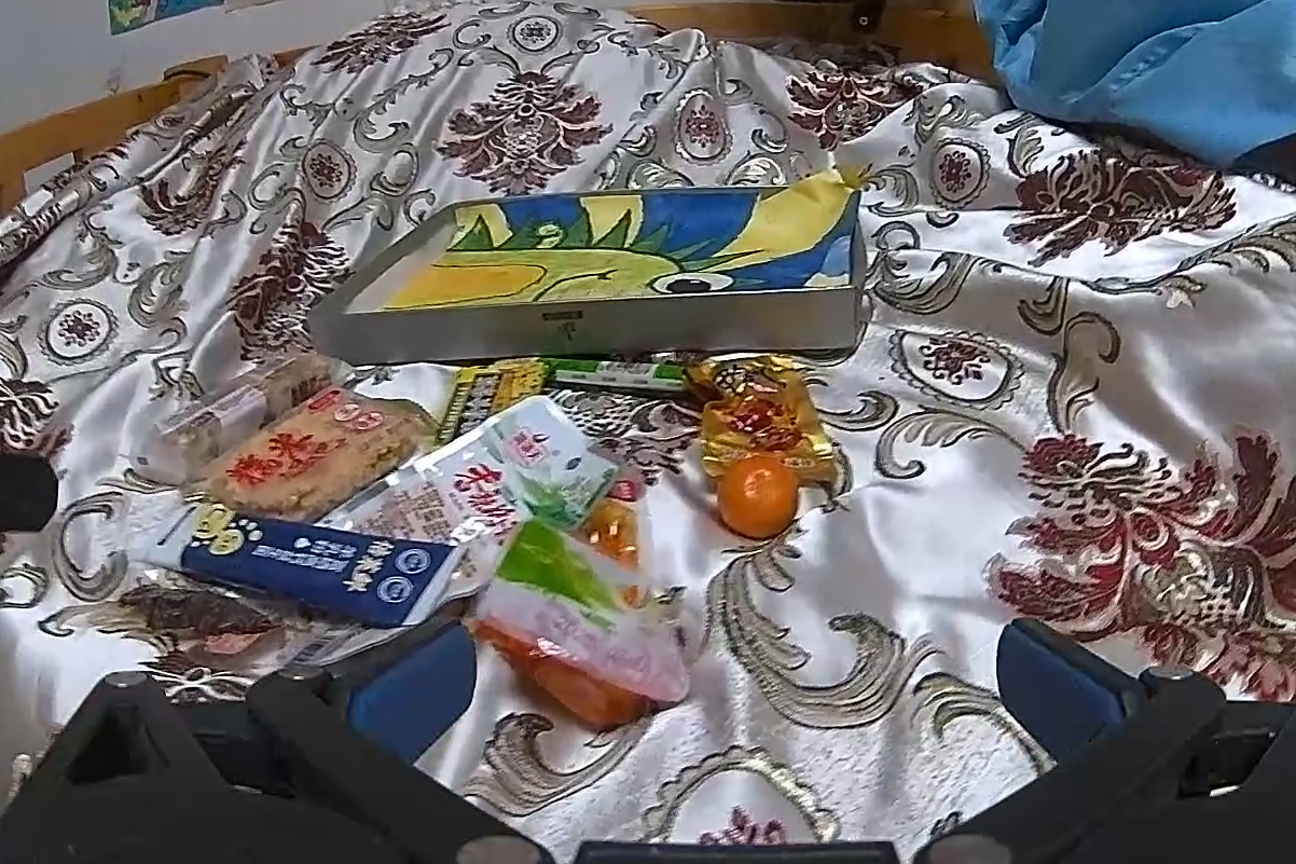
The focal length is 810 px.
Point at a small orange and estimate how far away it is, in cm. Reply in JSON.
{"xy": [759, 488], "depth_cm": 33.0}
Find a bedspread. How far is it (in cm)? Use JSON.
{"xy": [1244, 429], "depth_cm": 30.6}
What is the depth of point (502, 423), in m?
0.35
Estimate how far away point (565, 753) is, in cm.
23.0
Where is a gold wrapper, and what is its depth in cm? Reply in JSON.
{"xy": [759, 410], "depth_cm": 39.2}
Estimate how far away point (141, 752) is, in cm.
6.5
